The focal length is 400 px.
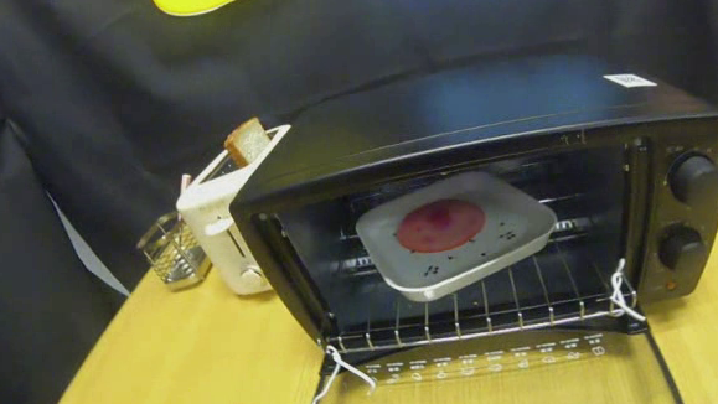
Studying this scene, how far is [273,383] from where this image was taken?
34.3cm

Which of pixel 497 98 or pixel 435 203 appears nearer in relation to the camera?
pixel 497 98

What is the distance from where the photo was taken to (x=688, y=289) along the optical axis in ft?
0.773

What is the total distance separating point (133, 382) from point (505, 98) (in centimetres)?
56.1

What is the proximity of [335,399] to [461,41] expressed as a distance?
0.628m

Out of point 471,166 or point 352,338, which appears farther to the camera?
point 352,338

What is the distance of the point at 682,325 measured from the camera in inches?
9.38

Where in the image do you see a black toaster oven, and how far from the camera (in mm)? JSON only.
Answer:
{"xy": [499, 127], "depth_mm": 221}

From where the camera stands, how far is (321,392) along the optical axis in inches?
9.77

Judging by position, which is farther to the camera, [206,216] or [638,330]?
[206,216]

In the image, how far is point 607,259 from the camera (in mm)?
265

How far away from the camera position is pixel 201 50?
63.2 centimetres

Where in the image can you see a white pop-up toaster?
[220,219]

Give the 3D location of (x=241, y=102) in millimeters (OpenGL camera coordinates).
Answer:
(-207, 211, -675)

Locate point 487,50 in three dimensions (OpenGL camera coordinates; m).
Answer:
(0.215, 0.308, -0.614)

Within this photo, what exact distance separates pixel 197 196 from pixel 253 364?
215 millimetres

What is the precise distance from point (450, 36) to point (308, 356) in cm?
59.4

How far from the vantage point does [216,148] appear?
0.712 metres

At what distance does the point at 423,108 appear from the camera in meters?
0.297
